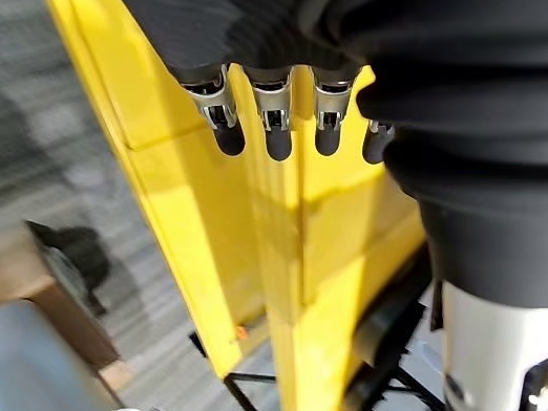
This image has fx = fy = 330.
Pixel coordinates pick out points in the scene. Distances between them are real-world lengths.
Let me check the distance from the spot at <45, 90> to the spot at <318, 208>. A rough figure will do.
It's about 0.60 meters.
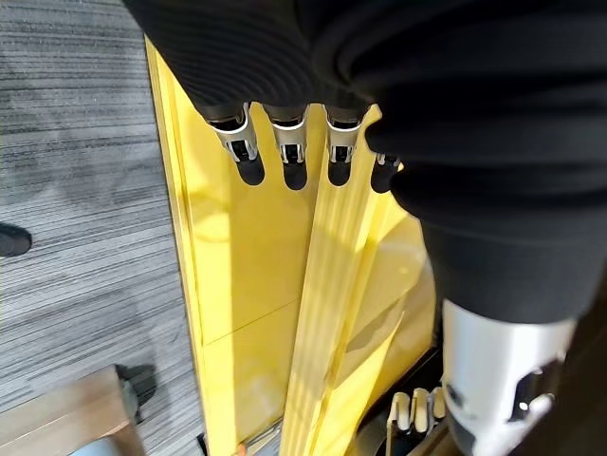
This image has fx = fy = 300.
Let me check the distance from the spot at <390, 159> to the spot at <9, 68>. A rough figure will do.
It's about 0.66 meters.
